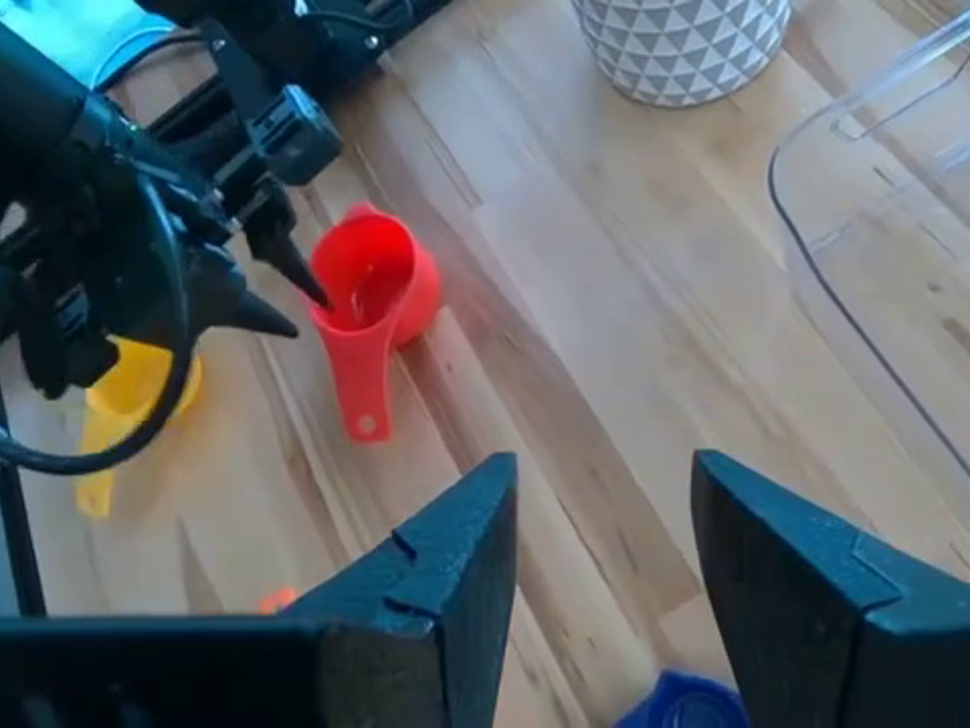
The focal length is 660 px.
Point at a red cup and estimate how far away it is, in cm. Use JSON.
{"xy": [372, 265], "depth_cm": 42.6}
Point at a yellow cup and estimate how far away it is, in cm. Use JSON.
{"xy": [122, 395], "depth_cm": 45.0}
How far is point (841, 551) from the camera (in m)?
0.071
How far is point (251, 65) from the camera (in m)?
0.499
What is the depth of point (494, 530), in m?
0.078
